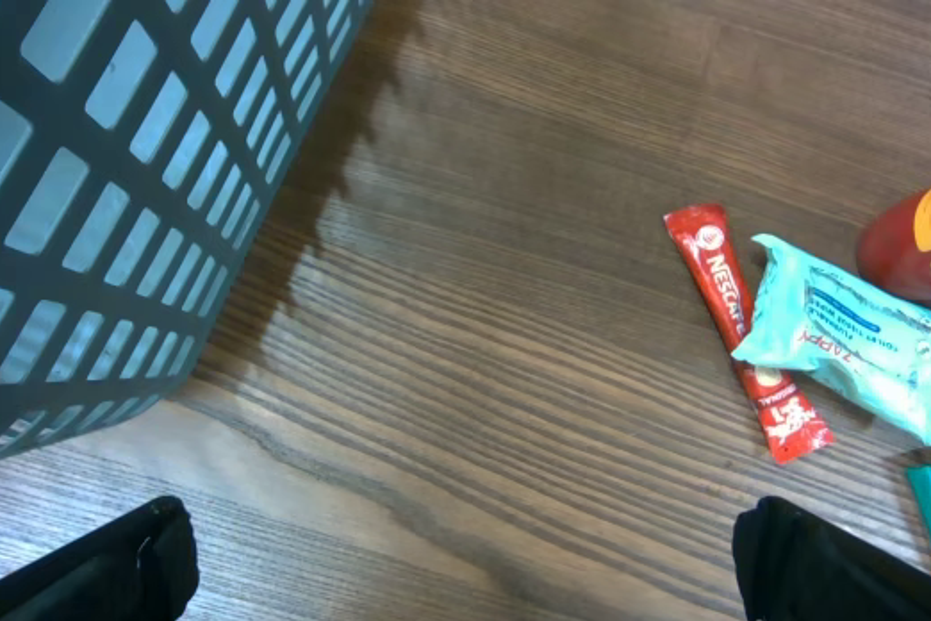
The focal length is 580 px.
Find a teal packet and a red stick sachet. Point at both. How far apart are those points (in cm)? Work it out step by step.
Teal packet: at (835, 329), depth ≈ 30.3 cm
Red stick sachet: at (796, 429), depth ≈ 31.7 cm
Offset across the image ≈ 5.7 cm
Depth offset = 31.7 - 30.3 = 1.4 cm
Distance = √(offset across the image² + depth offset²) = √(5.7² + 1.4²) = 5.9 cm
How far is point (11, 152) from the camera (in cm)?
13.0
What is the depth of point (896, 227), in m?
0.318
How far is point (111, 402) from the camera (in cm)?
23.3
